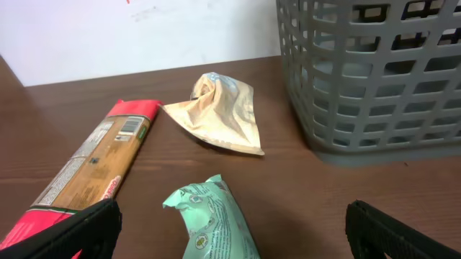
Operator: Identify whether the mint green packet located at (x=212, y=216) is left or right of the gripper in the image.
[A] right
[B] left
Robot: [B] left
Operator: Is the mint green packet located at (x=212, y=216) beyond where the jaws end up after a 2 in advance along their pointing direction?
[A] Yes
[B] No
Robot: [A] Yes
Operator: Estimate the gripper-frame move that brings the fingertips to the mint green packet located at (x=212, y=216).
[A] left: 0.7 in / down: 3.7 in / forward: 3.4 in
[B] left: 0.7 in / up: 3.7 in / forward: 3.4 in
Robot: [A] left: 0.7 in / down: 3.7 in / forward: 3.4 in
